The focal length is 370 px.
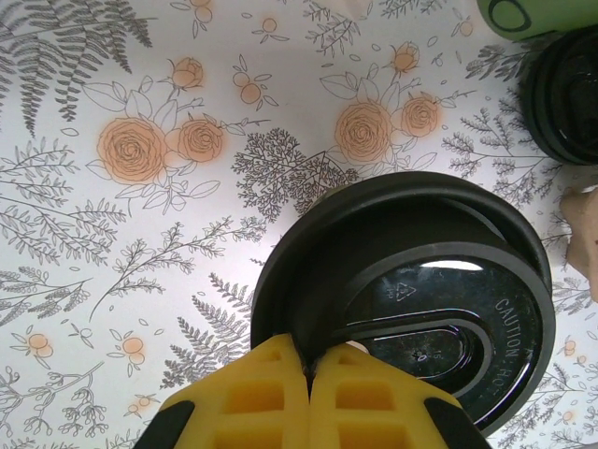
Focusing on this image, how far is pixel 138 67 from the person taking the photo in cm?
21.4

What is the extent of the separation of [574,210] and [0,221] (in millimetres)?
379

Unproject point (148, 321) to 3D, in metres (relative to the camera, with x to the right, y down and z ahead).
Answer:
(-0.104, 0.065, 0.244)

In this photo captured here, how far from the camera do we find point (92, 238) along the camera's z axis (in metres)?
0.228

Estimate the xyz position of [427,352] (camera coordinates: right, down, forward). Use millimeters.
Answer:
(34, 34, 98)

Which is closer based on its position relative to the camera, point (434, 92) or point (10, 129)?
point (10, 129)

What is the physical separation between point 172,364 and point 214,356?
0.095 feet

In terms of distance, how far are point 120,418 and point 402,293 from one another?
0.255 meters

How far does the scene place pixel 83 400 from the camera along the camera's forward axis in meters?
0.246

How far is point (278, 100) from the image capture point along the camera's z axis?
23.1cm

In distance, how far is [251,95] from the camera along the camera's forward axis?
0.228 m

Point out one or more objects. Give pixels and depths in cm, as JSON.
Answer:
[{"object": "black round lid", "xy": [411, 309], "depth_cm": 9.0}]

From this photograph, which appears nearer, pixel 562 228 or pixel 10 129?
pixel 10 129

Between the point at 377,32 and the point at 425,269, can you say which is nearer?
the point at 425,269

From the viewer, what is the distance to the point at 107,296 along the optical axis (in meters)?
0.236

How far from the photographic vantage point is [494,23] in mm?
226

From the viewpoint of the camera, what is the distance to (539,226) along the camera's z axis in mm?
281

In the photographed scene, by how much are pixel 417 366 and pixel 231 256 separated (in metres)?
0.166
